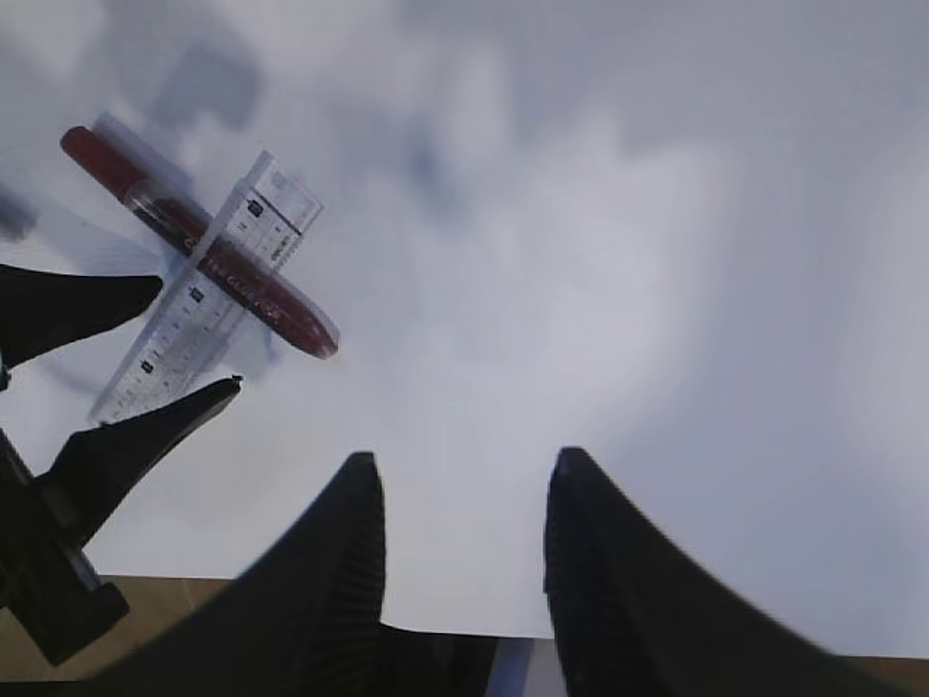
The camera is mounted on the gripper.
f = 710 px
Side of the red glue at x=277, y=312 with respect to the end effector: left or right? -> left
Tell me whether the jaws would still fall short of the red glue at x=277, y=312 once pushed 10 cm along their axis. Answer yes or no. -> Yes.
